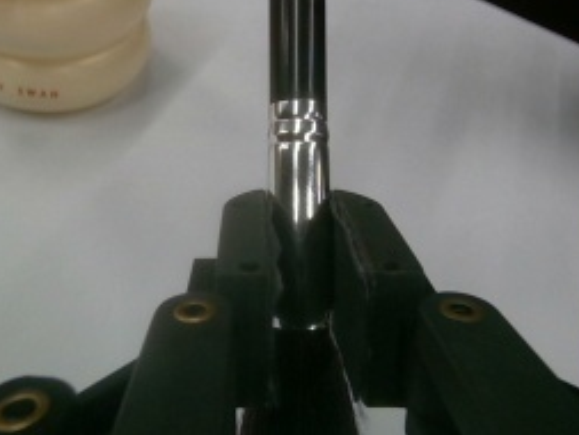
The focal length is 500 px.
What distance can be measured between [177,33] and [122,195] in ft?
0.43

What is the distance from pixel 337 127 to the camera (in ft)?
0.94

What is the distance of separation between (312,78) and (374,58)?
0.27 metres

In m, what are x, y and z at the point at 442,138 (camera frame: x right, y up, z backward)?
(0.091, 0.047, -0.302)

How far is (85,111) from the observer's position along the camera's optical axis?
24.4 cm

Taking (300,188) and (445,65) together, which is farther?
(445,65)

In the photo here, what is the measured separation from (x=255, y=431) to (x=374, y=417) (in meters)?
0.13

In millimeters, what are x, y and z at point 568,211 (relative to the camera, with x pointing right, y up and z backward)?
(158, 4, -293)

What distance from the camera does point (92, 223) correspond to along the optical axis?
0.21 meters

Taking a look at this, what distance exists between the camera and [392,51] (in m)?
0.34

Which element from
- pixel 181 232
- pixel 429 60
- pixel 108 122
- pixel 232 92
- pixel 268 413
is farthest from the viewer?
pixel 429 60

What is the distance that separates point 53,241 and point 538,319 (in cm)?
22.2

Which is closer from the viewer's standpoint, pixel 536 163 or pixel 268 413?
pixel 268 413

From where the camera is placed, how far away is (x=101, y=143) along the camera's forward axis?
0.23m

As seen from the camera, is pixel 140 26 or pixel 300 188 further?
pixel 140 26

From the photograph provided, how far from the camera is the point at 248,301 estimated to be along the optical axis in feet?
0.24

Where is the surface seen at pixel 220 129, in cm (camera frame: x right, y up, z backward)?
(-3.7, 4.7, -26.1)

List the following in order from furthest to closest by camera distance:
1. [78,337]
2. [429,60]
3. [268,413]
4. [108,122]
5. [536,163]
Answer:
[429,60], [536,163], [108,122], [78,337], [268,413]

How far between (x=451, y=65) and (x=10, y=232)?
0.30m

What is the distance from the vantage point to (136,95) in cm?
25.9

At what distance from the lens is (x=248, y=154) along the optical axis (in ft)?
0.84

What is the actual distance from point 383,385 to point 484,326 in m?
0.02

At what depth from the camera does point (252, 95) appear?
28.3 cm
